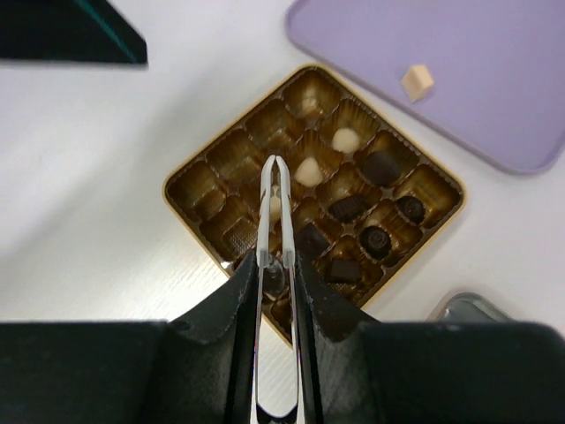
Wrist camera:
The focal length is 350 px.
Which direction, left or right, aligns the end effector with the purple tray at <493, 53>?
right

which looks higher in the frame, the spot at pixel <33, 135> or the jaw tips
The spot at pixel <33, 135>.

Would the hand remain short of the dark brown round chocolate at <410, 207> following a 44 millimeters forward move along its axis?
Yes.

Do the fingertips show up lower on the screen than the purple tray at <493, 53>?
Yes.

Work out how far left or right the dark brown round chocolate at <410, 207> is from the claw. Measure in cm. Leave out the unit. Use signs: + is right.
10.9

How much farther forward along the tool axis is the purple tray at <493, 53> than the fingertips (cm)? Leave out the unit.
27.4

